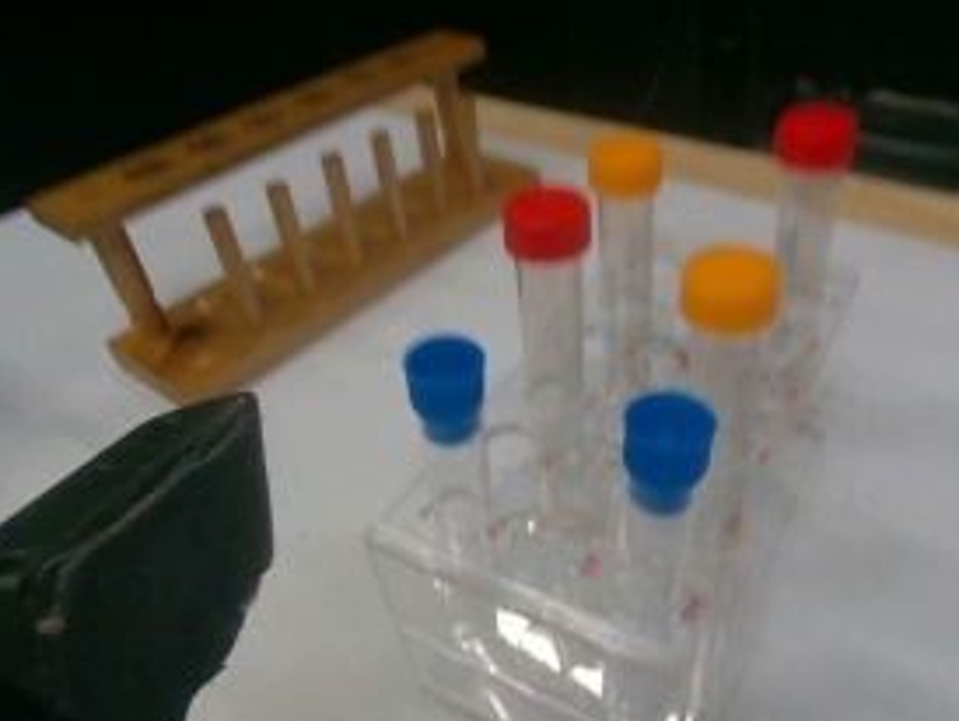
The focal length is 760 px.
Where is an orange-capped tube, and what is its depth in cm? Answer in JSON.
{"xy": [729, 295], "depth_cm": 15.7}
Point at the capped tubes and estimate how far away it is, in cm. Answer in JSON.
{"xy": [642, 313], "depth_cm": 24.2}
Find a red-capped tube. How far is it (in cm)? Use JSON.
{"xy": [551, 229], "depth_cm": 17.2}
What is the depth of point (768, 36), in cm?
162.7
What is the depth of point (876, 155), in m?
1.850
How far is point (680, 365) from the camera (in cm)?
22.0
